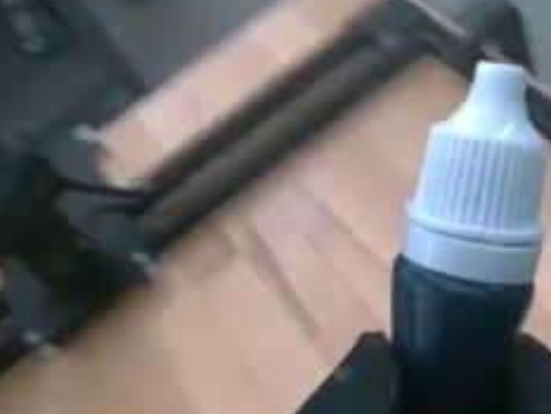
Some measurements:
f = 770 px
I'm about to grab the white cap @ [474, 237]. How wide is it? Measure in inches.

0.6

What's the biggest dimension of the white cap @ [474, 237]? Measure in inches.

1.1

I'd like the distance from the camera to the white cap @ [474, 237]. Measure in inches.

3.6

